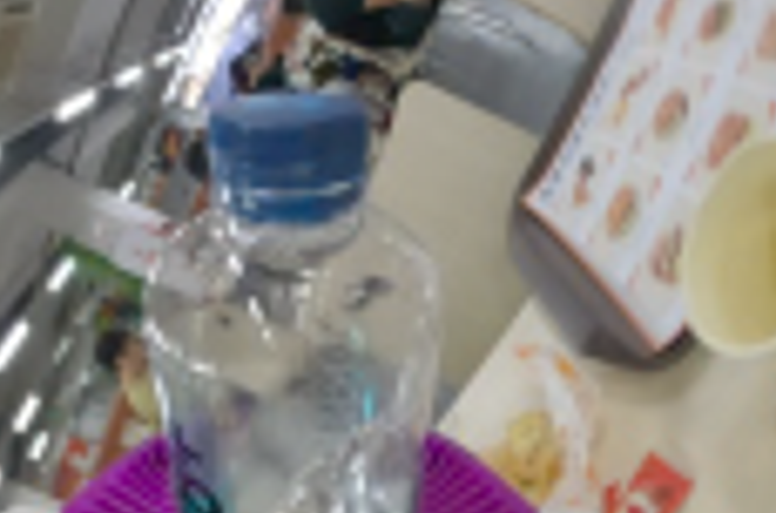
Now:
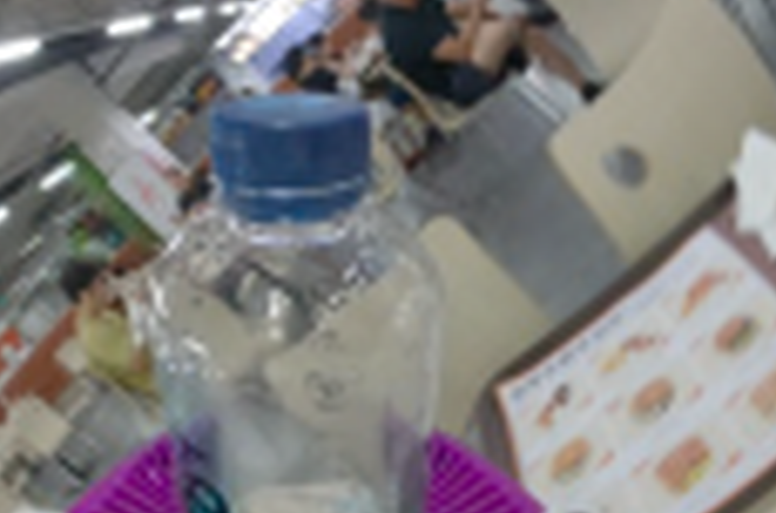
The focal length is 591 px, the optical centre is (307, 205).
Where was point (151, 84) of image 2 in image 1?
[119, 156]
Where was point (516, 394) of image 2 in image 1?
[544, 196]
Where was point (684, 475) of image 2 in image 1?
[735, 151]
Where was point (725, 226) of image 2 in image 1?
out of view
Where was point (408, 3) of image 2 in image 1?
out of view
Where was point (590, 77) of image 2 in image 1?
out of view
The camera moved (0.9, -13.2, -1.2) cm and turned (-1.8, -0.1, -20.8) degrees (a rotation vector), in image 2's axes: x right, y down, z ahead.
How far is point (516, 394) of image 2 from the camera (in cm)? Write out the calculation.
Same point in image 1: (544, 196)
Lens distortion: too large to triangulate
Depth by eye: about 53.3 cm
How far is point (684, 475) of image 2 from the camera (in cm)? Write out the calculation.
Same point in image 1: (735, 151)
Lens distortion: too large to triangulate
Depth by eye: about 31.4 cm
